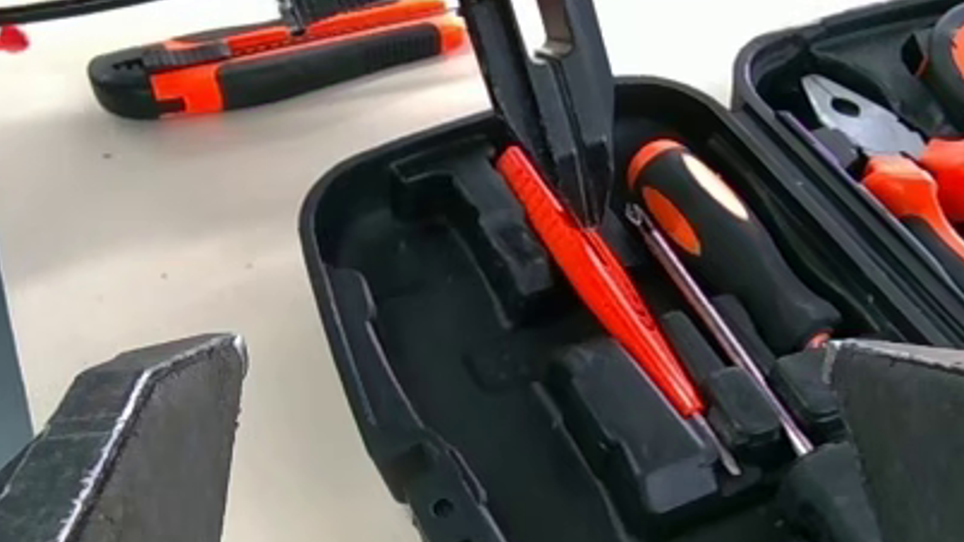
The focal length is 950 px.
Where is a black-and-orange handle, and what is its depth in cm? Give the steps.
Pixel: (708, 221)
Opposite edges: (701, 273), (759, 223)
Apparent span = √((759 - 701)² + (273 - 223)²) = 77 px
Real span ≈ 2.2 cm
Distance from the camera = focal length · real span / apparent span = 950 · 2.2 / 77 = 27.1 cm
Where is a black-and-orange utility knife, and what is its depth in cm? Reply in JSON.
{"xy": [250, 65], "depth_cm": 32.6}
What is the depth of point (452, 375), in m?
0.26
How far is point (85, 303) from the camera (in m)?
0.28
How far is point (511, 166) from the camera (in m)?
0.27
